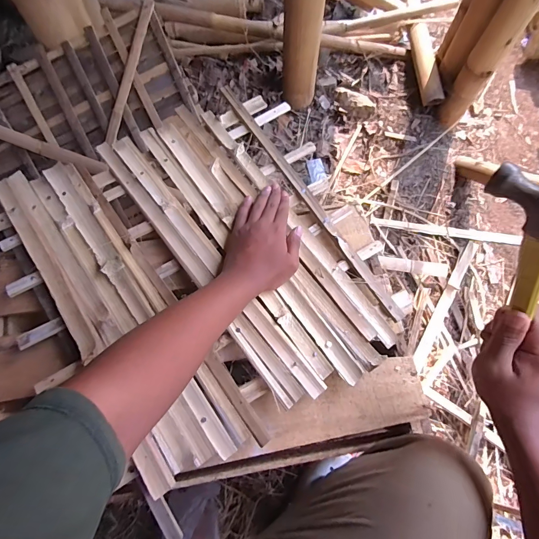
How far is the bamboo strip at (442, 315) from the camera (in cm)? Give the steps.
Opposite edges: (474, 241), (415, 368)
Physical size ≈ 36.3 cm
Size in the image = √((474 − 415)² + (368 − 241)²) = 140 px
Focal length ≈ 350 px
Distance = focal length × physical size / size in the image = 350 × 36.3 / 140 = 90.7 cm
